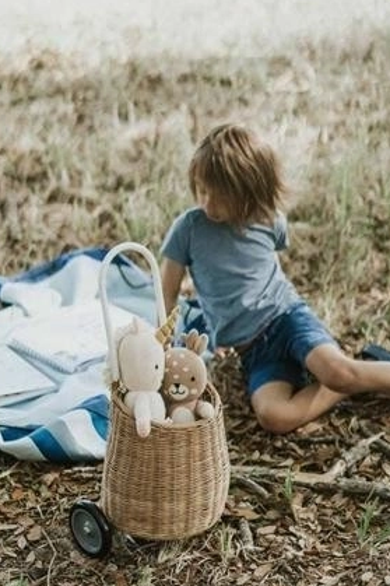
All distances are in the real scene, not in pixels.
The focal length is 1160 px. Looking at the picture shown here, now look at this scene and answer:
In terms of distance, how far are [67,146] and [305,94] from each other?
1349mm

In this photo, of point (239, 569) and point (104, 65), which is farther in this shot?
point (104, 65)

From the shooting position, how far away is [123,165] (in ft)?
17.2

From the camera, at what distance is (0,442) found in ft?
11.5

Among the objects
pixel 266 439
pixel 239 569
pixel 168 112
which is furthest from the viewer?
pixel 168 112

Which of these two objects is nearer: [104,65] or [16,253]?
[16,253]

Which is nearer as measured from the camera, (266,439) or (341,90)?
(266,439)

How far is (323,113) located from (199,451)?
310 centimetres

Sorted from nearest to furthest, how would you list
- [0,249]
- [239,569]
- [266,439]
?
[239,569]
[266,439]
[0,249]

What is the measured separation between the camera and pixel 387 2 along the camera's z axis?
21.2ft

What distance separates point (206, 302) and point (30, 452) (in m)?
0.81

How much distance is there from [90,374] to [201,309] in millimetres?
485

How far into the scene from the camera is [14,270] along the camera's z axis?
15.3 ft

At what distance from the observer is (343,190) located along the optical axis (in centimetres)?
491

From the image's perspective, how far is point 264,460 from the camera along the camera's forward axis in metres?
3.59

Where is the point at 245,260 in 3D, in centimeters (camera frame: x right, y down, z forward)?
(17, -11, 382)

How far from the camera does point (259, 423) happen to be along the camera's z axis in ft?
12.4

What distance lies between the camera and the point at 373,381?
3.70 m

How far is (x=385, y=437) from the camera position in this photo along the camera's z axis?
3679 mm

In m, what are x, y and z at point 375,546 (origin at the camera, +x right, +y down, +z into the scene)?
(0.49, 0.69, 3.16)

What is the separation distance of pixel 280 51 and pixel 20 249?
219 cm

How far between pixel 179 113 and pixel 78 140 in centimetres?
56

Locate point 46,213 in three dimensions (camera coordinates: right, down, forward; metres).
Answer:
(-0.64, -0.34, 4.97)
